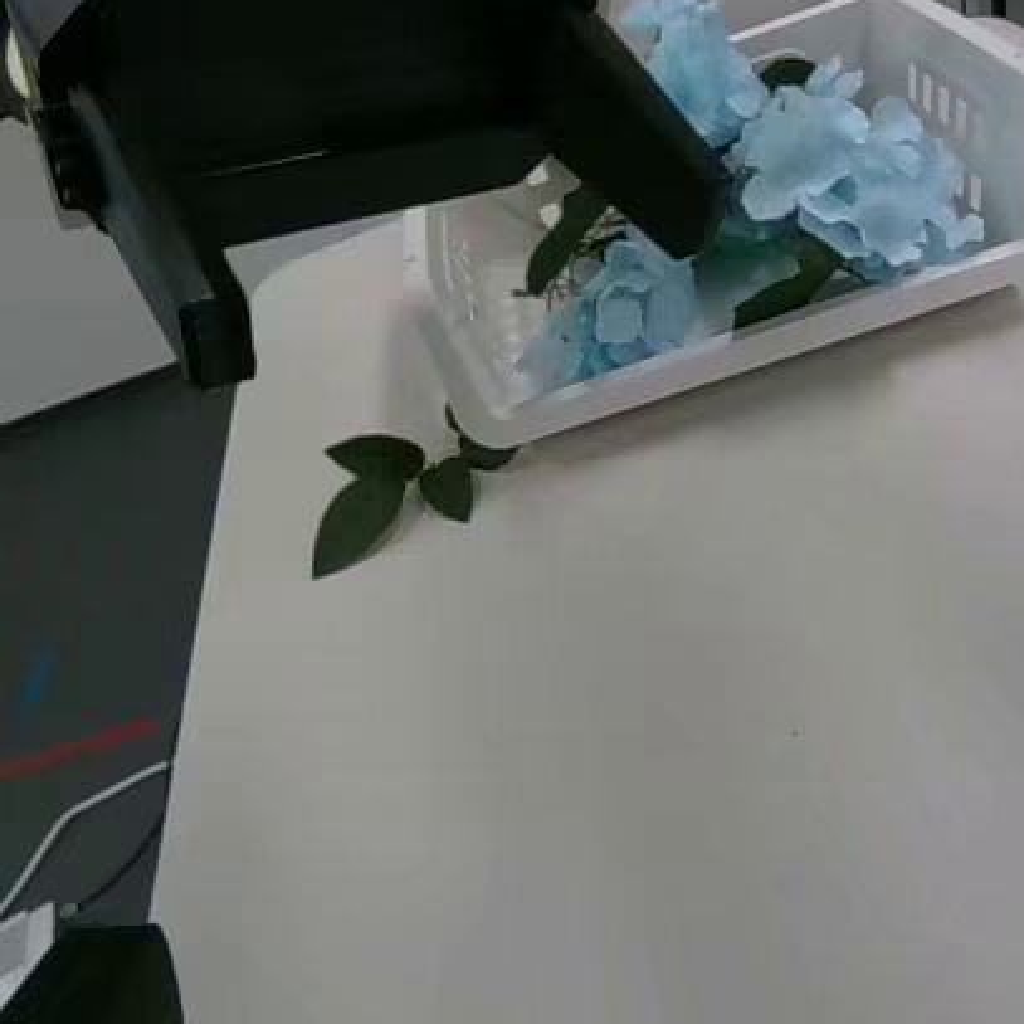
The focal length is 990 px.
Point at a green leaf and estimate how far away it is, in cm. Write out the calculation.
Position in the image: (358, 519)
Edges: (313, 564), (393, 484)
Apparent size = sqrt((393 - 313)^2 + (564 - 484)^2) = 113 px
Physical size ≈ 6.5 cm
Distance = focal length * physical size / apparent size = 990 * 6.5 / 113 = 56.9 cm
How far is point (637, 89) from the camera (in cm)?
20.8
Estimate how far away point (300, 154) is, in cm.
20.9
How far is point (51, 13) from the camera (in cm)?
17.2
